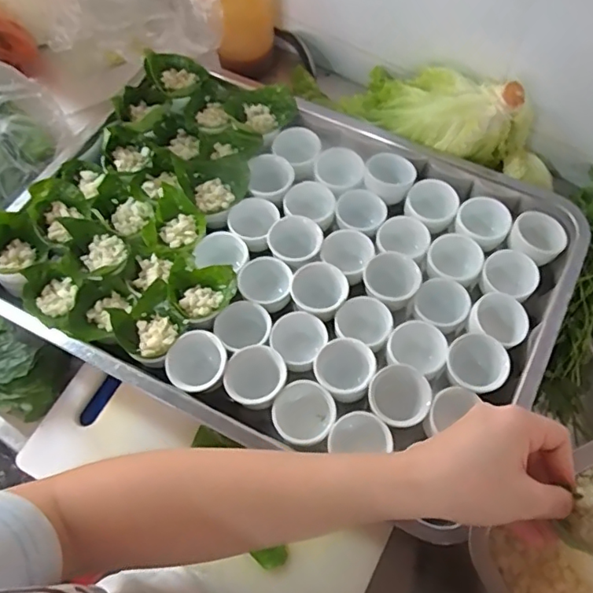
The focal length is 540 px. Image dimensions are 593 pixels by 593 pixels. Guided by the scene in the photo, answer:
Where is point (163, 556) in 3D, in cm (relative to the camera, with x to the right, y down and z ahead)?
(-7.8, 15.4, 31.2)

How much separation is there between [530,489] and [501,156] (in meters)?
0.387

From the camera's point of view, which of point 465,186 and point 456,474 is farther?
point 465,186

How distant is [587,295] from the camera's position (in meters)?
0.488

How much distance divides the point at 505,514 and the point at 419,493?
5.1cm

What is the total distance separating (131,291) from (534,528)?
37.2 cm

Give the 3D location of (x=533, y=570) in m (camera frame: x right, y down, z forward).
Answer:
(0.157, 0.182, 0.342)

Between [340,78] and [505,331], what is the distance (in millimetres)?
379

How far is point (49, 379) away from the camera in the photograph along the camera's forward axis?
469 mm

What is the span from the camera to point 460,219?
0.534 metres

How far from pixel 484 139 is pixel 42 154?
18.02 inches

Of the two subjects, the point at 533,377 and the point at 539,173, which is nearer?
the point at 533,377

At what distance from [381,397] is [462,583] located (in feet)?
0.522

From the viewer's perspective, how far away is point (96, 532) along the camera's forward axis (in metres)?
0.293

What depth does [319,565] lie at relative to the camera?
0.413 m

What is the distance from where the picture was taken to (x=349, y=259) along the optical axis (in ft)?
1.739

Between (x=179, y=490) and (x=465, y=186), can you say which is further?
(x=465, y=186)

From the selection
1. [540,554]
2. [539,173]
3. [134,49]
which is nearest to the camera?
[540,554]

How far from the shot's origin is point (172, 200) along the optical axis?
0.532 m

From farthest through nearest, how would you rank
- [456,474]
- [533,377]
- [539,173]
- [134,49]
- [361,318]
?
[134,49]
[539,173]
[361,318]
[533,377]
[456,474]

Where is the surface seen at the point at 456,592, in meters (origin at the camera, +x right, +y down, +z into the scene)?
(0.127, 0.235, 0.410)

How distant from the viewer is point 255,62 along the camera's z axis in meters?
0.663

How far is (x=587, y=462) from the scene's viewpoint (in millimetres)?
355
